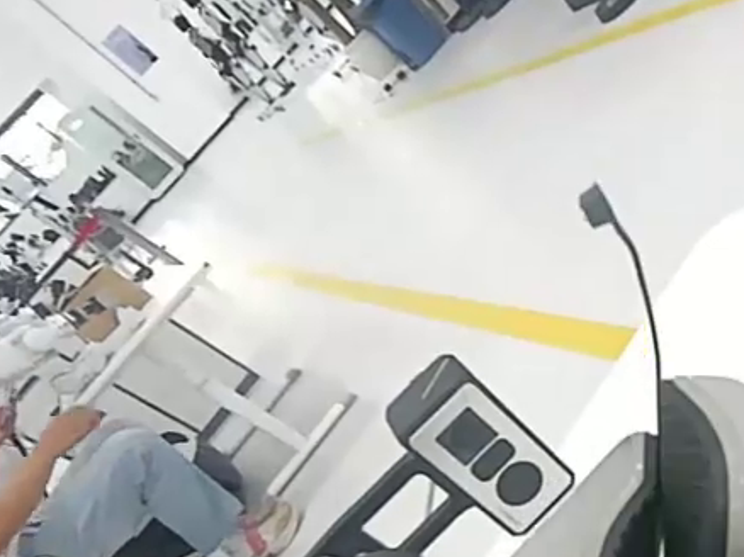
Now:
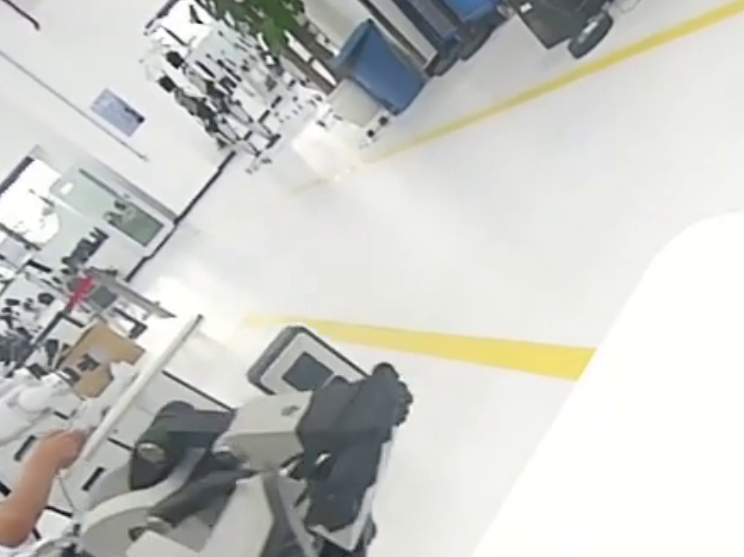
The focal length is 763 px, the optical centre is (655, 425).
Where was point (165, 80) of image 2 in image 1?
[180, 19]
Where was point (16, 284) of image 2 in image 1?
[21, 219]
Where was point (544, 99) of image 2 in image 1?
[568, 63]
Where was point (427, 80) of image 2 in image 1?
[448, 36]
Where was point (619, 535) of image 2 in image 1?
hidden
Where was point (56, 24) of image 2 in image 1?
out of view
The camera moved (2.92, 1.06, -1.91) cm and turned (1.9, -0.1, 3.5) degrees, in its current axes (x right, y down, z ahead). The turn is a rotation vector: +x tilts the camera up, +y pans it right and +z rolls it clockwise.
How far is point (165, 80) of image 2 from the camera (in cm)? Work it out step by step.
In image 1: (180, 19)
Lens distortion: small
Without the rotation = (180, 19) rotated by (-1.9, 0.1, -3.5) degrees = (167, 80)
Disparity in x = 167 - 165 = 2 px, too small to triangulate
Depth: about 553.2 cm
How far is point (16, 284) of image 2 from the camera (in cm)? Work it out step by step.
In image 1: (21, 219)
Lens distortion: small
Without the rotation = (21, 219) rotated by (-1.9, 0.1, -3.5) degrees = (17, 285)
Disparity in x = 17 - 16 = 1 px, too small to triangulate
Depth: about 489.6 cm
